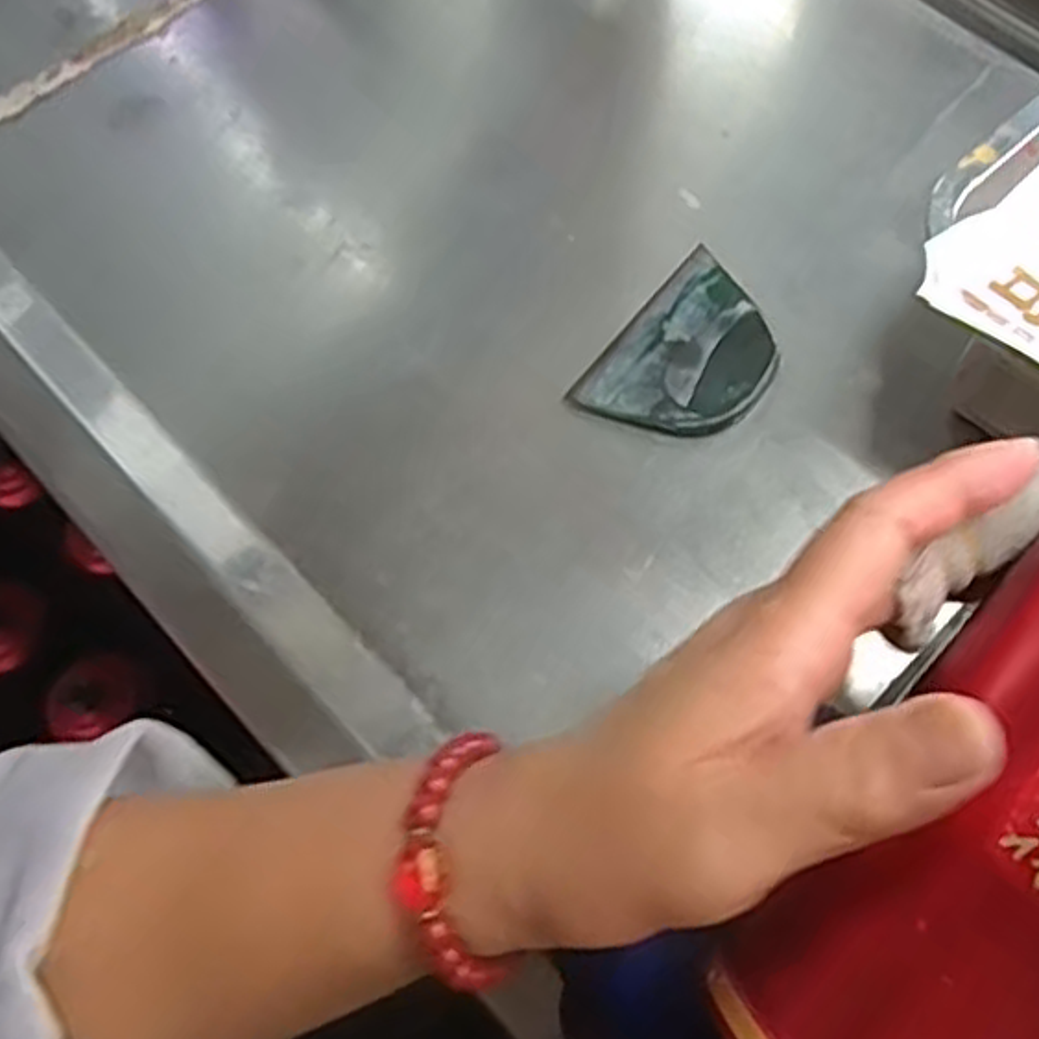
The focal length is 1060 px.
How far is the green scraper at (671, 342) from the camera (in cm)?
40.2
